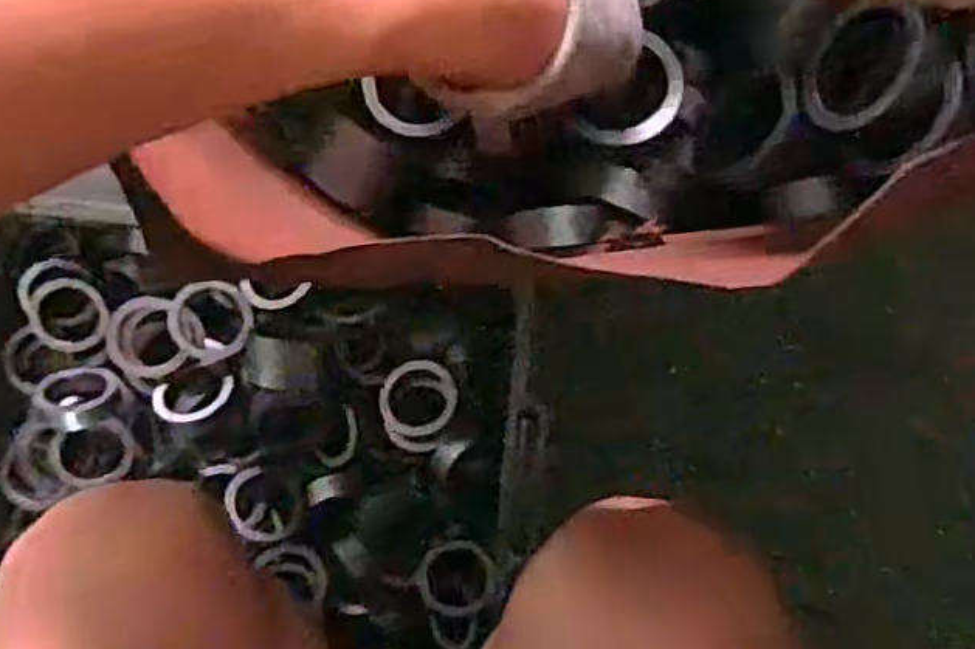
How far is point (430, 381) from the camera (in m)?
0.655
